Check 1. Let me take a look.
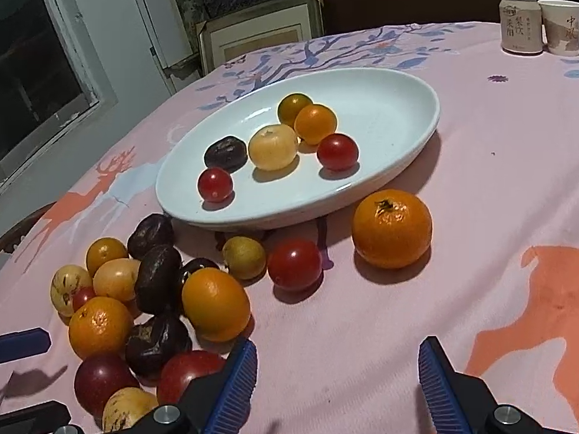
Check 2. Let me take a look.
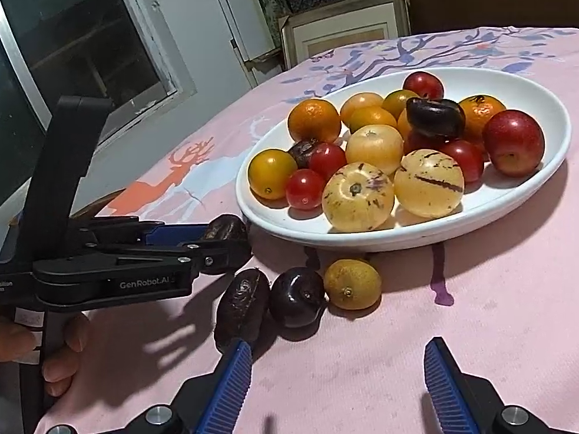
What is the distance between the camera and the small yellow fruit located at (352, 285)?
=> 17.4 cm
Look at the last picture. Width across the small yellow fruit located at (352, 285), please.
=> 2.8 cm
